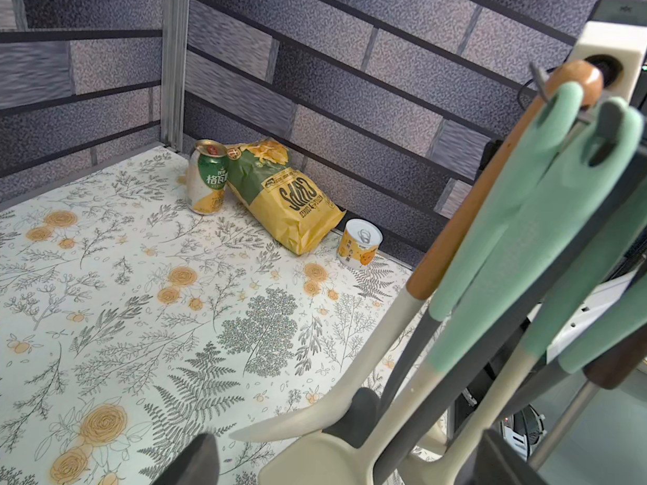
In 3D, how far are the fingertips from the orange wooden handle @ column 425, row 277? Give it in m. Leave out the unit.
0.107
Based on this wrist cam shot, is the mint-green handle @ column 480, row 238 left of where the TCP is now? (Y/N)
N
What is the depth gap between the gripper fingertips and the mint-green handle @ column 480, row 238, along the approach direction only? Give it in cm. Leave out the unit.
7.3
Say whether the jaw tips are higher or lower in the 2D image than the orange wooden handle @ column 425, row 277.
lower
